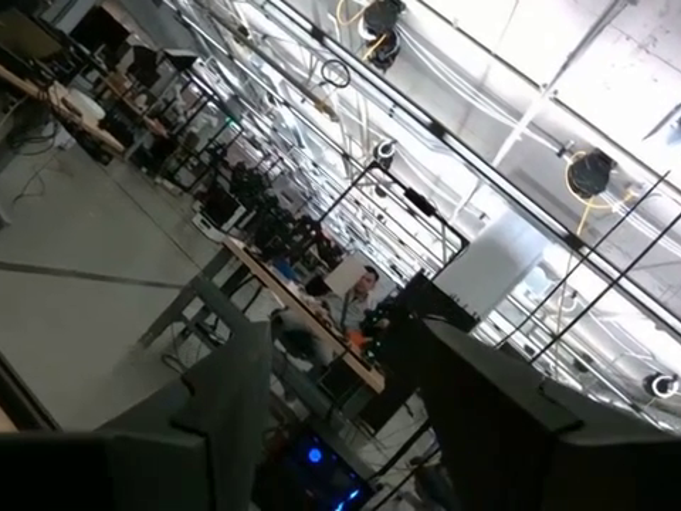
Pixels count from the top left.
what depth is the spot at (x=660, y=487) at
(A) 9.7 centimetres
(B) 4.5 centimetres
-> B
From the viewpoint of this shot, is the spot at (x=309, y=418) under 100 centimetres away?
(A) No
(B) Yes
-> A
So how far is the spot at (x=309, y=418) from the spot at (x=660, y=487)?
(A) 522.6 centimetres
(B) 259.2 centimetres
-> B
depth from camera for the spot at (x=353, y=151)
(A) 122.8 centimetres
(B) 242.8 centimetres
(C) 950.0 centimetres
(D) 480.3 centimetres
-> D
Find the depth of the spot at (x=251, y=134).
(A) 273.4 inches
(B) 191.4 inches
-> B
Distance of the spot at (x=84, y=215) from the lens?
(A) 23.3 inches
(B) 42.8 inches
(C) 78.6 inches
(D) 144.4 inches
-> D
